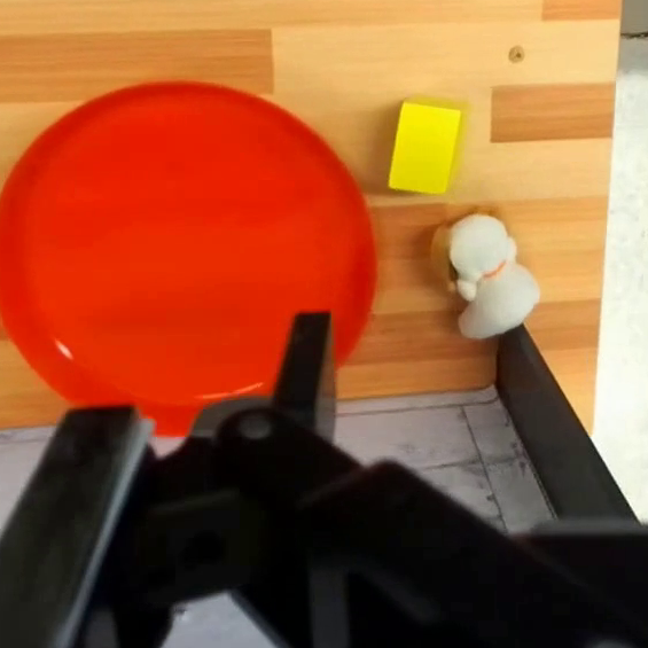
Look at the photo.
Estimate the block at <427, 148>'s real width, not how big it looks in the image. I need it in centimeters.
3.2
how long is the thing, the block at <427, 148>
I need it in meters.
0.046
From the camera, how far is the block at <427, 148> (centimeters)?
40.1
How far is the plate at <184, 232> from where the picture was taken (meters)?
0.419
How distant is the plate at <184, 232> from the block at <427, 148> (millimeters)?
129
